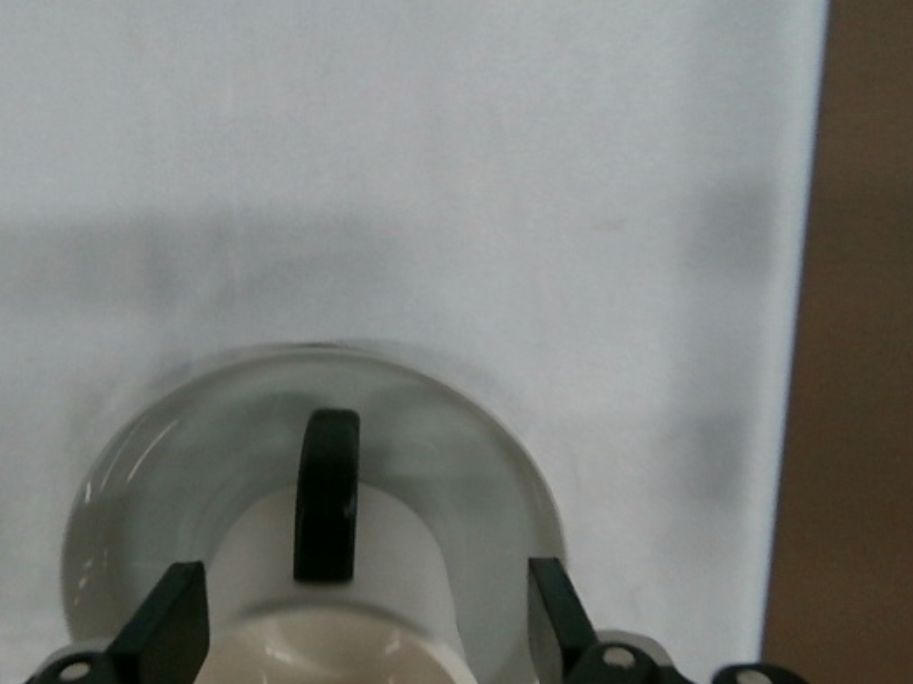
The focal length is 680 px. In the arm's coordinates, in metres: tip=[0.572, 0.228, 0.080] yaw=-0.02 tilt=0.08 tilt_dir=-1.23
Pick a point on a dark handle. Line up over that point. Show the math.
Dark handle: pixel (327, 491)
Going straight down, the gripper lands at: (372, 459)
Gap right in the image ~ -0.011 m
Gap up in the image ~ 0.012 m, ignoring height (the point only appears below the landing spot because of the viewpoint)
Image right, in the arm's axes = (cos(yaw), sin(yaw)) = (cos(-0.02), sin(-0.02)) = (1.000, -0.020)
Image up, in the arm's axes = (-sin(yaw), cos(yaw)) = (0.020, 1.000)
Move = gap right * image right + gap up * image up = -0.011 * (1.000, -0.020) + 0.012 * (0.020, 1.000) = (-0.011, 0.012) m
Goal = tip + move = (0.572, 0.228) + (-0.011, 0.012) = (0.561, 0.240) m
Length of the move = sqrt((-0.011)**2 + 0.012**2) = 0.016 m
Lined up before the move (within 0.02 m)? 0.016 < 0.02, so yes
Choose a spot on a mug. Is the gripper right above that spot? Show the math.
Mug: pixel (356, 656)
Going straight down, the gripper lands at: (372, 459)
Gap right in the image ~ -0.005 m
Gap up in the image ~ -0.047 m
Image right, in the arm's axes = (cos(yaw), sin(yaw)) = (cos(-0.02), sin(-0.02)) = (1.000, -0.020)
Image up, in the arm's axes = (-sin(yaw), cos(yaw)) = (0.020, 1.000)
Move = gap right * image right + gap up * image up = -0.005 * (1.000, -0.020) + (-0.047) * (0.020, 1.000) = (-0.006, -0.047) m
Goal = tip + move = (0.572, 0.228) + (-0.006, -0.047) = (0.566, 0.181) m
Length of the move = sqrt((-0.006)**2 + (-0.047)**2) = 0.047 m
Lined up (within 0.02 m)? 0.047 >= 0.02, so no
